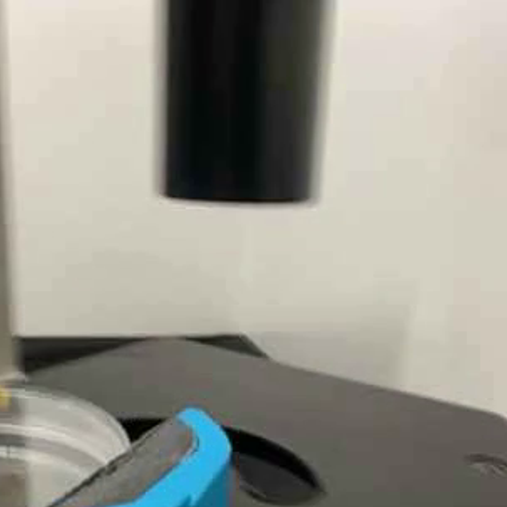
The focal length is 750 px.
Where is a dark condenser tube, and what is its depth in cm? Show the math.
Position in the image: (246, 15)
Endpoints: (166, 77), (320, 80)
Apparent size = √((320 − 166)² + (80 − 77)²) = 154 px
Real size ≈ 3.9 cm
Depth = focal length × real size ÷ apparent size = 750 × 3.9 ÷ 154 = 19.0 cm
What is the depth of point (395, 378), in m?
0.623
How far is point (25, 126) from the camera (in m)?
0.977
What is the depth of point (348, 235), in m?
0.716
